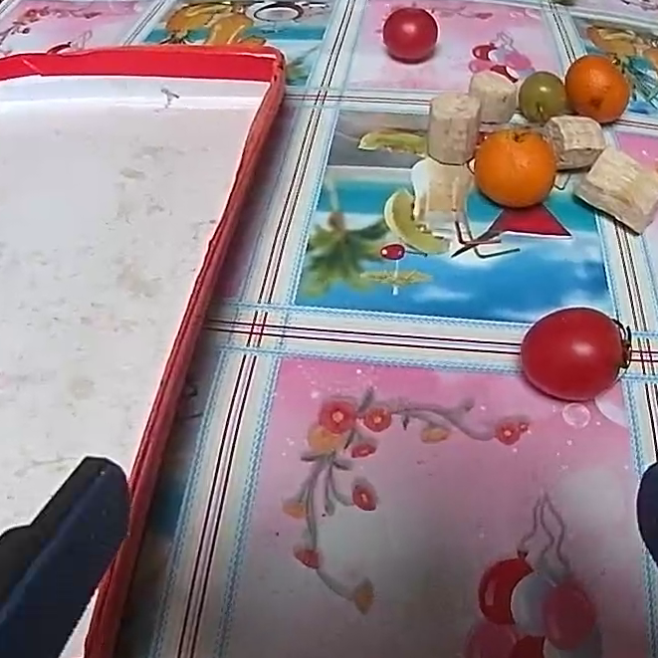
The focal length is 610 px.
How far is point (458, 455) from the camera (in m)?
0.185
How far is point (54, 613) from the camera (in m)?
0.072
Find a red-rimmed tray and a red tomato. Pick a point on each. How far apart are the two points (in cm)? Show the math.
Red-rimmed tray: pixel (1, 320), depth: about 21.0 cm
Red tomato: pixel (576, 351), depth: about 18.3 cm
Difference in the image plane: about 21.2 cm
Depth difference = 21.0 - 18.3 = 2.7 cm
Total distance = sqrt(difference in the image plane^2 + depth difference^2) = sqrt(21.2^2 + 2.7^2) = 21.4 cm
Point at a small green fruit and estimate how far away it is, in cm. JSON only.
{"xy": [543, 95], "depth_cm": 28.1}
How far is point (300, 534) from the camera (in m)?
0.167
